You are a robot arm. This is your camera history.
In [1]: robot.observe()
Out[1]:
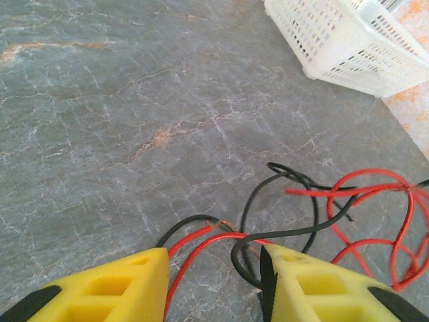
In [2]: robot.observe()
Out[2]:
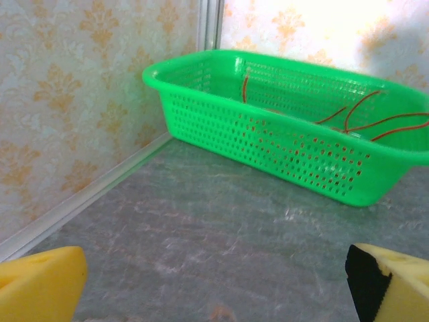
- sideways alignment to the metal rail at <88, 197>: left: 14.1 centimetres
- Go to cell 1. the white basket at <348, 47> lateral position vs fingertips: right: 17.8 centimetres
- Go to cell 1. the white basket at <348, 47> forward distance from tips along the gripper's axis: 31.5 centimetres
